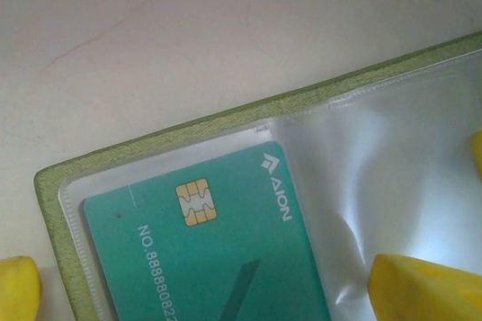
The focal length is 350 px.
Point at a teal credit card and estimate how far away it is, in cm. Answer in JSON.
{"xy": [224, 278], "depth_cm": 9.2}
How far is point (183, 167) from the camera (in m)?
0.092
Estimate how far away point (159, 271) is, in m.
0.090
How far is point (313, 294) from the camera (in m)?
0.095
